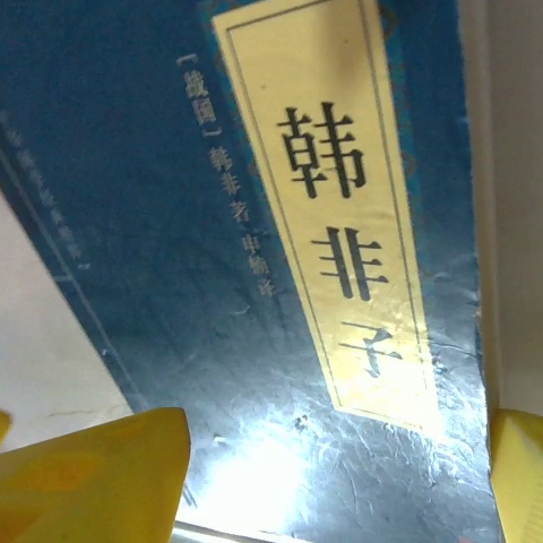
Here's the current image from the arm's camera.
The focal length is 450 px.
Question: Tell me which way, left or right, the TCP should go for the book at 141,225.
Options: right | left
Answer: left

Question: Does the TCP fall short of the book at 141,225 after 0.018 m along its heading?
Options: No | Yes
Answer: Yes

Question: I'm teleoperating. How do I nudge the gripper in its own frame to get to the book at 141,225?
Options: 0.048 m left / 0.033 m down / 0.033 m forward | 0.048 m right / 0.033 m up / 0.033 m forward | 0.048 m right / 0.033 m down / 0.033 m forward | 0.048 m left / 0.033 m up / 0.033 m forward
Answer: 0.048 m left / 0.033 m up / 0.033 m forward

